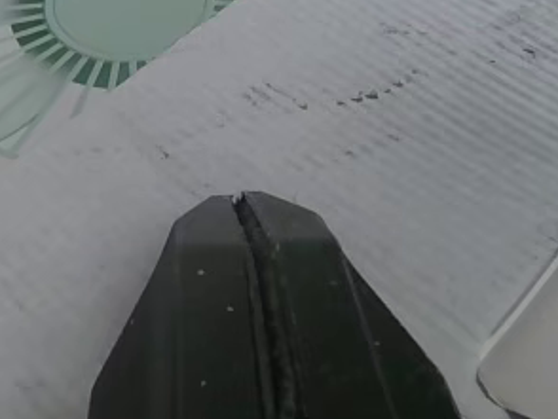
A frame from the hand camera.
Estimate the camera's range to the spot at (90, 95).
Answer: About 11.1 cm.
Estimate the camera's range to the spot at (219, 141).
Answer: About 10.8 cm.
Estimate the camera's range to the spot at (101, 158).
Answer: About 10.4 cm.
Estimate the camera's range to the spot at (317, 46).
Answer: About 11.9 cm.
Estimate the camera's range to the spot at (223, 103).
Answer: About 11.1 cm.
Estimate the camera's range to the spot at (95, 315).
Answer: About 9.0 cm.
